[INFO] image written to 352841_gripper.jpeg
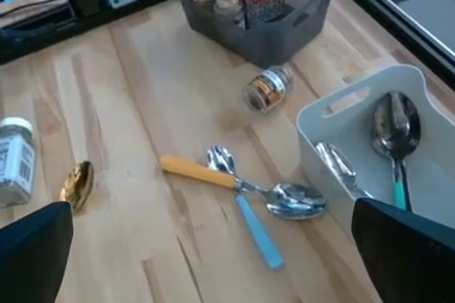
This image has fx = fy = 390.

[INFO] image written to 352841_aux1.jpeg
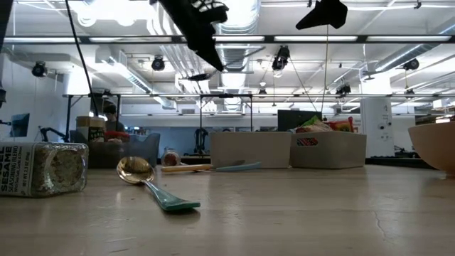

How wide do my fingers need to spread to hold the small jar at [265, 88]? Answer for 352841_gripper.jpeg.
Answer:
4.0 cm
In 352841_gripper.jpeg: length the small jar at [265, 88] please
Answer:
6.3 cm
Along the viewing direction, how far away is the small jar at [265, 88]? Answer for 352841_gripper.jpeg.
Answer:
45.6 cm
